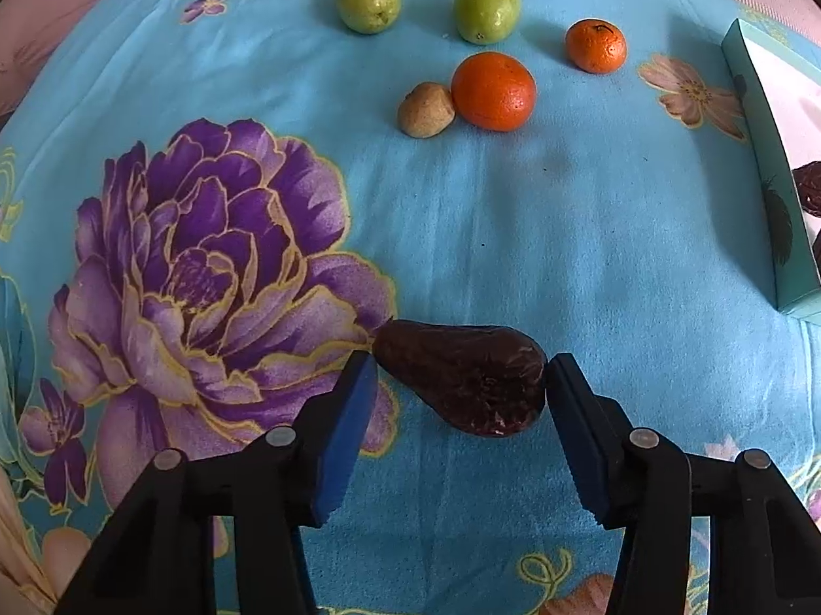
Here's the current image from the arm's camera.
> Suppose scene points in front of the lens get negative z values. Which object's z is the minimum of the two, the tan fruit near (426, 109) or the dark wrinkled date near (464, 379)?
The tan fruit
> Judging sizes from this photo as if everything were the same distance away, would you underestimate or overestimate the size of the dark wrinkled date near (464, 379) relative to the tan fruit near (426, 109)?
Overestimate
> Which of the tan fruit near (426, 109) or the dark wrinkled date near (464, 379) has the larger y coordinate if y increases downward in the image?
The dark wrinkled date
